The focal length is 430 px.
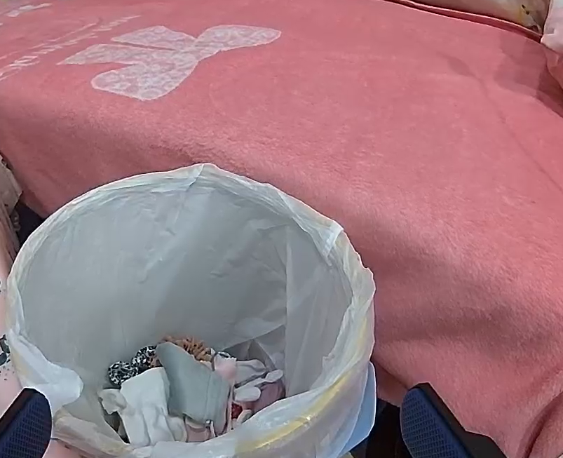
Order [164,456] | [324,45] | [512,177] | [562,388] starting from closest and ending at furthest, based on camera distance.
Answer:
[164,456]
[562,388]
[512,177]
[324,45]

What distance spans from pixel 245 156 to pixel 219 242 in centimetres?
8.6

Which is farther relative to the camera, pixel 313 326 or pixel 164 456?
pixel 313 326

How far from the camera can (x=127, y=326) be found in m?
0.41

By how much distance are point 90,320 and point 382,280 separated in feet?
0.86

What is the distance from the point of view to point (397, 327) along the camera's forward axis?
12.92 inches

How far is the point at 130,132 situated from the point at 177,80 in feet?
0.30

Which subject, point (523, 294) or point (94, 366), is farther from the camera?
point (94, 366)

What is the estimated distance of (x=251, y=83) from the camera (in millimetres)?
445

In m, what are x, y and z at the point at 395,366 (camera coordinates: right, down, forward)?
(0.097, 0.111, 0.341)

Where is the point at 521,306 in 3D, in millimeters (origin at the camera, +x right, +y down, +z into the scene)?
(171, 49, 270)

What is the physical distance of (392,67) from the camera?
49.5 cm

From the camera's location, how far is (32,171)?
0.53 metres

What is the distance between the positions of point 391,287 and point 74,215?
0.830ft

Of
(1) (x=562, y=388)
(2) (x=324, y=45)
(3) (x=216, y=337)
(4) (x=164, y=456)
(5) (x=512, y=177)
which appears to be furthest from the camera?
(2) (x=324, y=45)

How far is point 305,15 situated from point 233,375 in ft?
1.81

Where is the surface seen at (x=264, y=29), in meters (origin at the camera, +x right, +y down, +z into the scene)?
(-0.017, -0.293, 0.590)

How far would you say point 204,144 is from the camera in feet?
1.19

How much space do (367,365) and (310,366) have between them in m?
0.10

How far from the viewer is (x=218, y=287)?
1.398 feet

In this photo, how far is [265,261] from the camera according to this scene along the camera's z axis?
38.4cm

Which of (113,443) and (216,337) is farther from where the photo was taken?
(216,337)

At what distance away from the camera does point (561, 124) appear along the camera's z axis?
1.437 ft
